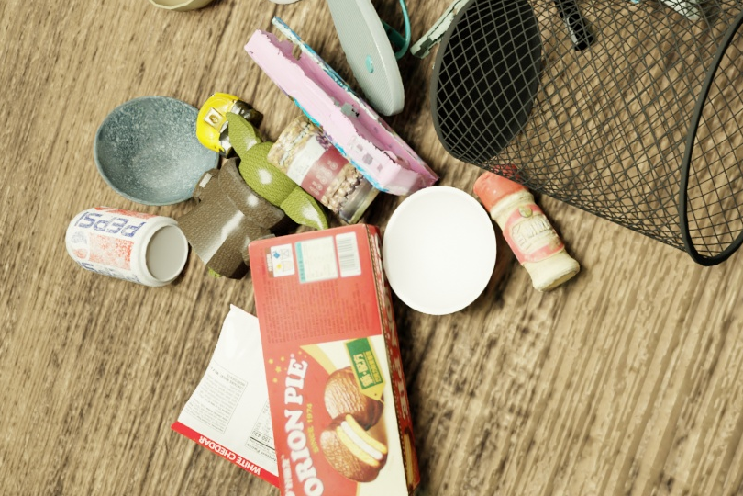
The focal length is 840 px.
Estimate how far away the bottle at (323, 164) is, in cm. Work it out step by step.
Edges: (280, 134), (369, 206)
Physical size ≈ 10.8 cm
Size in pixels = sqrt((369 - 280)^2 + (206 - 134)^2) = 114 px
Distance from the camera = focal length * physical size / size in pixels = 840 * 10.8 / 114 = 79.6 cm
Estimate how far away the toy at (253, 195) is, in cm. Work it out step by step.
Edges: (227, 113), (319, 229)
Physical size ≈ 15.1 cm
Size in pixels = sqrt((319 - 227)^2 + (229 - 113)^2) = 148 px
Distance from the camera = focal length * physical size / size in pixels = 840 * 15.1 / 148 = 85.7 cm
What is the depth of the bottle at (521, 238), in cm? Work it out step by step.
Edges: (486, 172), (561, 284)
Physical size ≈ 11.2 cm
Size in pixels = sqrt((561 - 486)^2 + (284 - 172)^2) = 135 px
Distance from the camera = focal length * physical size / size in pixels = 840 * 11.2 / 135 = 69.7 cm
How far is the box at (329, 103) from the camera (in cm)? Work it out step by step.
Edges: (257, 31), (414, 191)
Physical size ≈ 21.5 cm
Size in pixels = sqrt((414 - 257)^2 + (191 - 31)^2) = 224 px
Distance from the camera = focal length * physical size / size in pixels = 840 * 21.5 / 224 = 80.6 cm
